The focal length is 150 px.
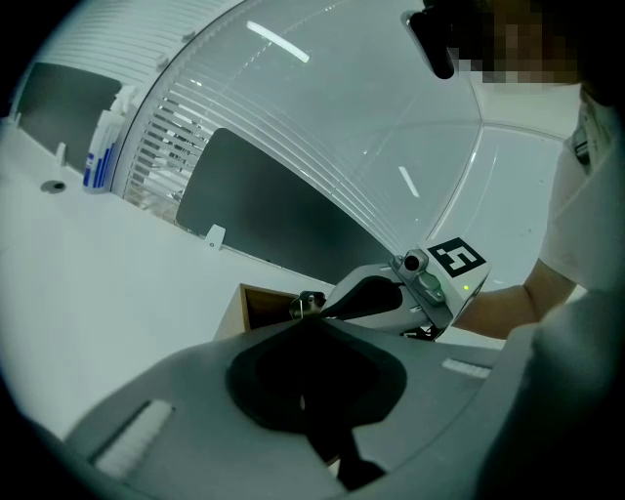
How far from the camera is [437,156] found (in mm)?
494

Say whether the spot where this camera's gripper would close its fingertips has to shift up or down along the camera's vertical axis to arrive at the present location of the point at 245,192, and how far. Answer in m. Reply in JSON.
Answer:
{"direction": "up", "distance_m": 0.175}

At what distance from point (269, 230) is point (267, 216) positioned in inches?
1.48

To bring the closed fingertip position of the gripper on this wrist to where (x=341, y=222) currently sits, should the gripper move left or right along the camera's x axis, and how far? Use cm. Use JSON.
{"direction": "right", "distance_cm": 7.6}

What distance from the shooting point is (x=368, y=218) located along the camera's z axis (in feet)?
1.673

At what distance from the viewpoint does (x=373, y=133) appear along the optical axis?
365 millimetres

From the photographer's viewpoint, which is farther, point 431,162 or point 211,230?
point 431,162

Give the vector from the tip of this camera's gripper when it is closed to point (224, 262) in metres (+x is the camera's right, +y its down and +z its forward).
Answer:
(-0.207, -0.023, 0.193)

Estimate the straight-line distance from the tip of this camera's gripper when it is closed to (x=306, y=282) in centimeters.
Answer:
34.9

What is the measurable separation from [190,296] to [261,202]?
235 mm

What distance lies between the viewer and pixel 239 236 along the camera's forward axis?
0.333 m

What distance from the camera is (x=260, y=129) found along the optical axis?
267 mm

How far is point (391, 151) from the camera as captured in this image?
1.362 feet

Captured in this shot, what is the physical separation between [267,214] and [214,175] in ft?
0.468

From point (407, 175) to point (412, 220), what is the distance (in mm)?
223

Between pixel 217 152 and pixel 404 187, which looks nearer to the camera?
pixel 217 152

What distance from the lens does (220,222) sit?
0.299 m

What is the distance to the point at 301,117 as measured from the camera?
0.285m

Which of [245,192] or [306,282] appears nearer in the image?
[245,192]

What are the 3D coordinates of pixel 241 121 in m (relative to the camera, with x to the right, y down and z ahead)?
(-0.154, -0.278, 0.243)

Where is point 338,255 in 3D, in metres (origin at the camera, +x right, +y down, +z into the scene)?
(0.085, 0.021, 0.477)

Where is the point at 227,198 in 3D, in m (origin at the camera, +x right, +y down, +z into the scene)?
(-0.184, -0.108, 0.283)

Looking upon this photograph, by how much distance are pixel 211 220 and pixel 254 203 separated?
0.105 m

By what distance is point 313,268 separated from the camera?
0.467m

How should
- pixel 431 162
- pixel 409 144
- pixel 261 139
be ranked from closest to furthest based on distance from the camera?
pixel 261 139
pixel 409 144
pixel 431 162

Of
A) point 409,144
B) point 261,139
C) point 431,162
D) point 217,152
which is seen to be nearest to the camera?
point 217,152

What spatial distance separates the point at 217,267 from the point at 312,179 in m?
0.315
